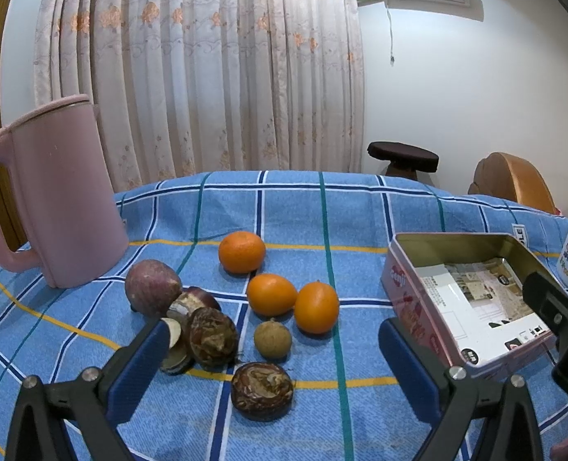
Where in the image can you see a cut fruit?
[174, 348]

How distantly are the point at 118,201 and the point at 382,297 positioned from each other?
404 millimetres

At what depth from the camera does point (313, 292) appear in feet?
0.59

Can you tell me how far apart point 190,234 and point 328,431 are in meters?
0.26

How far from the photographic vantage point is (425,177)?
2186mm

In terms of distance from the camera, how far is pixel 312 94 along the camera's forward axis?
5.102ft

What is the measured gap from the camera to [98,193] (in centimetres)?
23.3

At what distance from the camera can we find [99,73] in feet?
1.83

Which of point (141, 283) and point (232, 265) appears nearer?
point (141, 283)

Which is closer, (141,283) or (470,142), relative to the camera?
(141,283)

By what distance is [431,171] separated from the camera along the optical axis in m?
1.72

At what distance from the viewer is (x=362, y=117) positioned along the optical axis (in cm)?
217.3

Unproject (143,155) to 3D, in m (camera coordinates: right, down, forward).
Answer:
(-0.544, -0.306, 0.845)

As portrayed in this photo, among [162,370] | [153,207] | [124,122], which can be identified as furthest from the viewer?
[124,122]

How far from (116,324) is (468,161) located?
2652 mm

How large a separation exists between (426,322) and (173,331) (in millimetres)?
175

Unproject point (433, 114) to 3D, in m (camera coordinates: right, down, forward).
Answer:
(1.398, -1.112, 1.873)

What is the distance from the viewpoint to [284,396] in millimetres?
119
